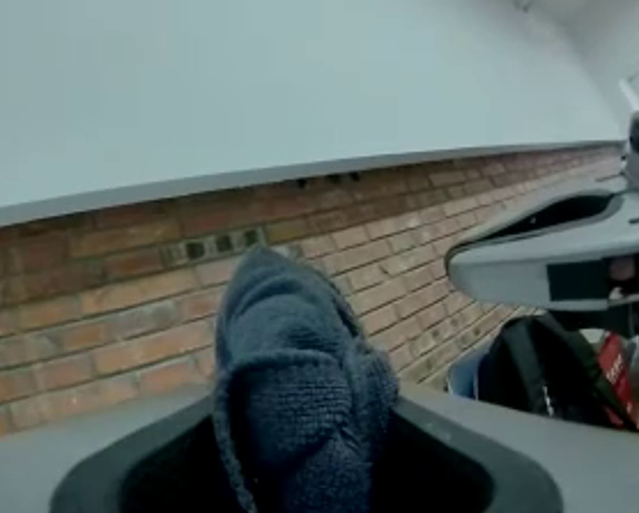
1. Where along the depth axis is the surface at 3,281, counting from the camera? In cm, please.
Approx. 48.2cm
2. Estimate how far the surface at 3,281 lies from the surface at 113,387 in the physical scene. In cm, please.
Approx. 27.3cm
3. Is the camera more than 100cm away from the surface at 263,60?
No
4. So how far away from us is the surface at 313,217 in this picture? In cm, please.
Approx. 84.9cm
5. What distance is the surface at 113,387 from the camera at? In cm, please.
Approx. 54.7cm
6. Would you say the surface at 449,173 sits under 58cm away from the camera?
No
